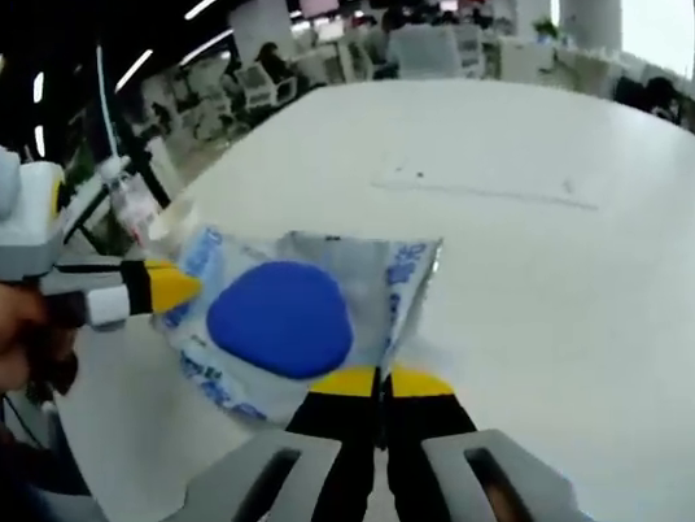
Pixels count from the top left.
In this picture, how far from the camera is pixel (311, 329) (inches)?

Approximately 5.9 inches.

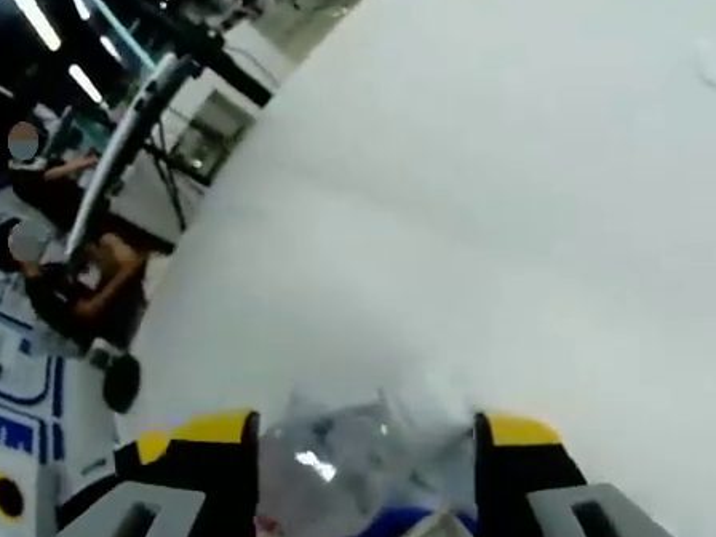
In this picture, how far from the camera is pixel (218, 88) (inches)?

Approximately 57.5 inches.

